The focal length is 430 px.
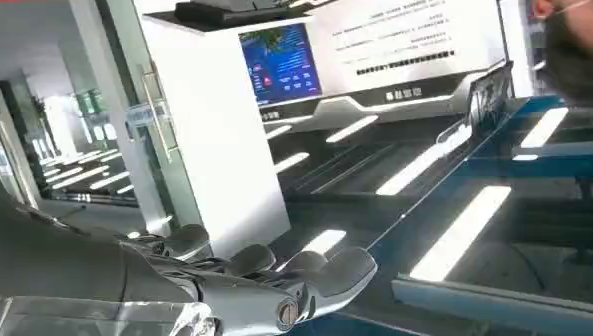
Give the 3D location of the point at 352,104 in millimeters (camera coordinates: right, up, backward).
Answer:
(1128, 1319, -8985)

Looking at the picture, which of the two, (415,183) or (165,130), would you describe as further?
(415,183)

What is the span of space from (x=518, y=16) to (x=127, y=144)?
6635mm

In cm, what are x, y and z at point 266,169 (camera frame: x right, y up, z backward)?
(-30.7, -1.1, -425.4)

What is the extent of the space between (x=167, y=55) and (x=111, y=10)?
67.9cm

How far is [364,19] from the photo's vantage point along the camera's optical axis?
26.949ft

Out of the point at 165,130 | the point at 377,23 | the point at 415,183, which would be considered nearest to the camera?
the point at 165,130

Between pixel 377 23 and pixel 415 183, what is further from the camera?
pixel 377 23

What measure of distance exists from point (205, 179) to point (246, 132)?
670 mm

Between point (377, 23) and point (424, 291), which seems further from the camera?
point (377, 23)

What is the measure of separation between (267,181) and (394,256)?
4.966ft

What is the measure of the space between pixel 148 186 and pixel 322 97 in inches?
224.70

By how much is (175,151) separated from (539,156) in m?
3.296

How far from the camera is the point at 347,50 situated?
28.290ft

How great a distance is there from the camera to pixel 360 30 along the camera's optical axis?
8.345 metres

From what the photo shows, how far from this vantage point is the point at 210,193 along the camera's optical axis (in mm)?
3674

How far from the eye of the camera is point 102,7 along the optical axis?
360.4 cm

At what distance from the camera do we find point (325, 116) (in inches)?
368.74

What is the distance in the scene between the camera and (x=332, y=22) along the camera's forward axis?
8588 mm

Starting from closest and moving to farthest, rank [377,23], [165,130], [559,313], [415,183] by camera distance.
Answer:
[559,313], [165,130], [415,183], [377,23]

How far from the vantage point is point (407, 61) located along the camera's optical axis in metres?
8.079

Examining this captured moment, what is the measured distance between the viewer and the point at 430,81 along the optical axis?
798.2 centimetres

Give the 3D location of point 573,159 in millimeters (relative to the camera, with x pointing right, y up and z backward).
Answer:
(2437, 81, -3994)
